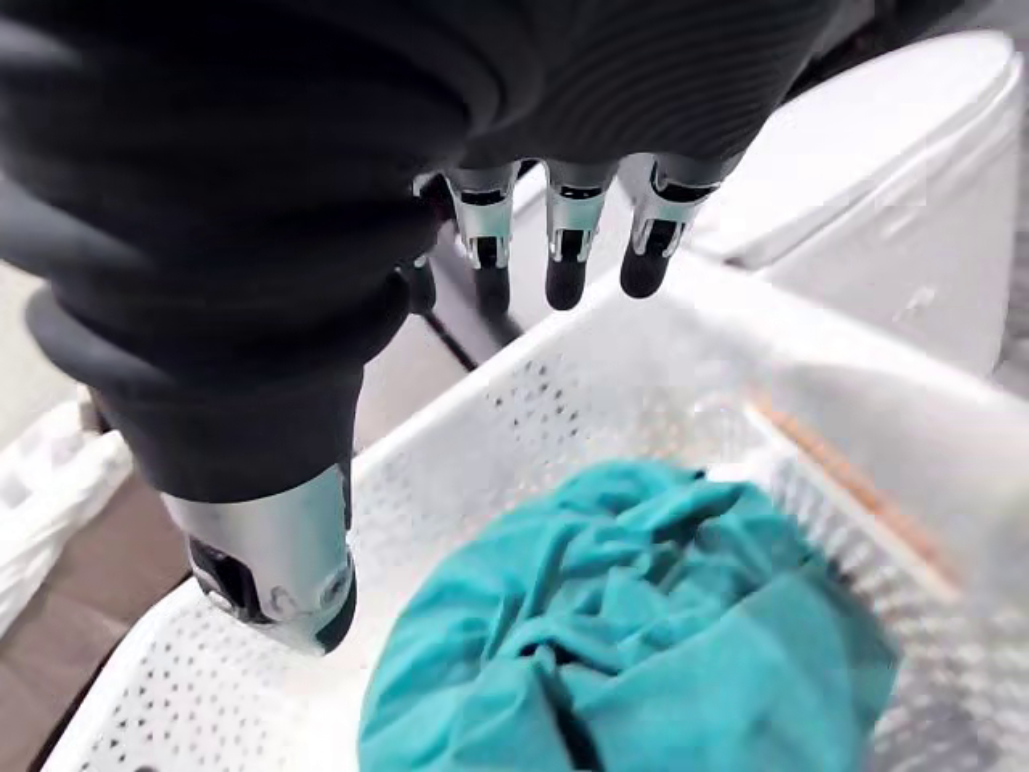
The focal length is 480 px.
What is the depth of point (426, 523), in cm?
27.6
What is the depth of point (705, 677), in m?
0.145
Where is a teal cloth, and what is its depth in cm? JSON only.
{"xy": [645, 620], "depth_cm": 18.1}
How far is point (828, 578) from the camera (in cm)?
15.7
